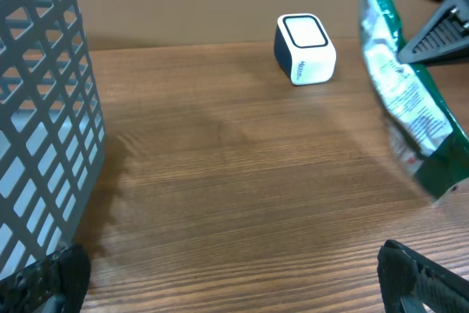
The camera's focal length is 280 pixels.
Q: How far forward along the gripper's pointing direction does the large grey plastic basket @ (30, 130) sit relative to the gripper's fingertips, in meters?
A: 0.110
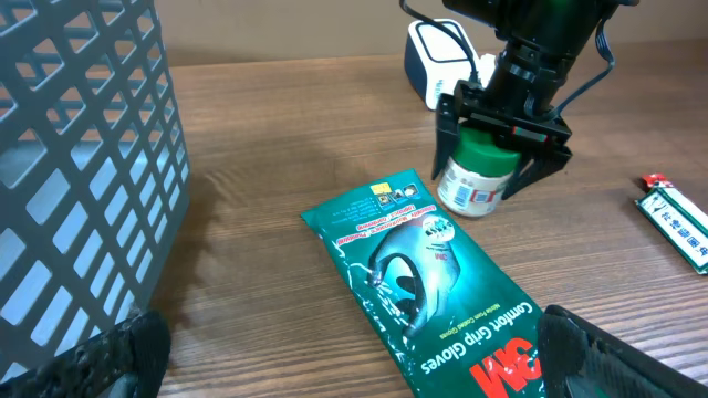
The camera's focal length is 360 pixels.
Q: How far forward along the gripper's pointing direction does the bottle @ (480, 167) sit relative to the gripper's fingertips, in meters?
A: 0.244
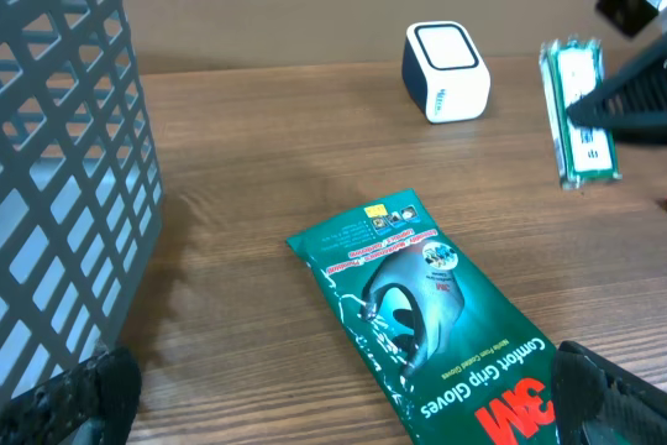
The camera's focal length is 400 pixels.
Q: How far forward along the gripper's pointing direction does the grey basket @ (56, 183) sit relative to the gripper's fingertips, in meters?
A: 0.111
